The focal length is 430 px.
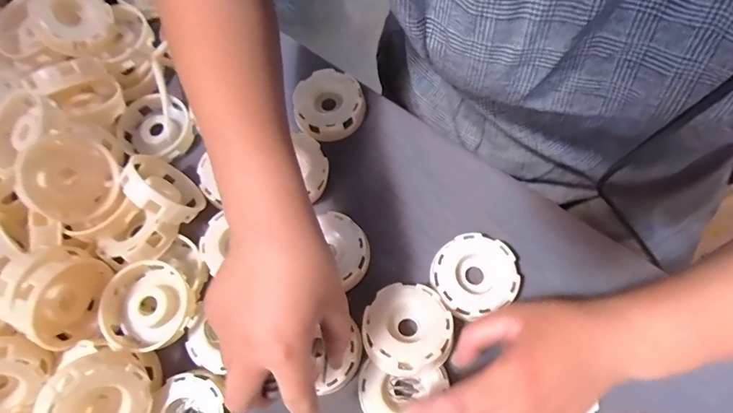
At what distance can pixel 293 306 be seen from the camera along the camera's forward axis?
238 mm

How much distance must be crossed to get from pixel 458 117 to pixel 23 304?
379 mm

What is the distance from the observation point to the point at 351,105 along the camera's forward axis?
15.63 inches

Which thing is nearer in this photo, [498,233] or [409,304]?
[409,304]

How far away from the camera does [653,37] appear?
21.2 centimetres

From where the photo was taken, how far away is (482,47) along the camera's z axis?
0.783 ft

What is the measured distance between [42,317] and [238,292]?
182 mm

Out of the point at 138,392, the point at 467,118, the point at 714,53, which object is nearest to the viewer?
the point at 714,53

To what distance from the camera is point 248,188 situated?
25.7 cm

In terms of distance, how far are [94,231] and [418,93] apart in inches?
12.18

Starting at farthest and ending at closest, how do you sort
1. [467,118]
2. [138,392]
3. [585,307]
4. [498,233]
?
1. [467,118]
2. [498,233]
3. [138,392]
4. [585,307]

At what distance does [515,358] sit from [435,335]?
0.071 m

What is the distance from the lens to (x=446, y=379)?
1.035ft

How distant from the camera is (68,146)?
0.350 metres

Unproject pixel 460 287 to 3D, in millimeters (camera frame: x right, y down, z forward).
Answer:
(73, 63, 336)

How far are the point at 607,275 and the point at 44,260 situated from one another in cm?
43.0

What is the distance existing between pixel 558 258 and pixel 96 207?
38.6 centimetres

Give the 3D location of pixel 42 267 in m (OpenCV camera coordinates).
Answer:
(-0.231, 0.044, 0.311)

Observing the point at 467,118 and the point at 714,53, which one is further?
the point at 467,118

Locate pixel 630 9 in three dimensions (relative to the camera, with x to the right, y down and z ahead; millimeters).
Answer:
(127, -95, 209)

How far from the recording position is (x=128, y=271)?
0.344m

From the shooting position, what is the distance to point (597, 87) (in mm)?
250

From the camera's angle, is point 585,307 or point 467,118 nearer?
point 585,307
